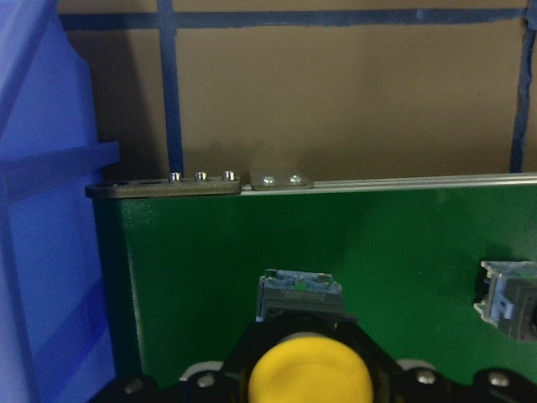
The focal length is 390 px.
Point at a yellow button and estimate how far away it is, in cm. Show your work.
Pixel: (306, 369)
Endpoints: (253, 369), (367, 369)
Apparent span = 367 - 253 = 114 px
Actual span ~ 3.5 cm
Depth = focal length * actual span / apparent span = 390 * 3.5 / 114 = 12.0 cm
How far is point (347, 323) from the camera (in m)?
0.148
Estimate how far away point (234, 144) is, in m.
0.280
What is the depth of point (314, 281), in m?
0.178
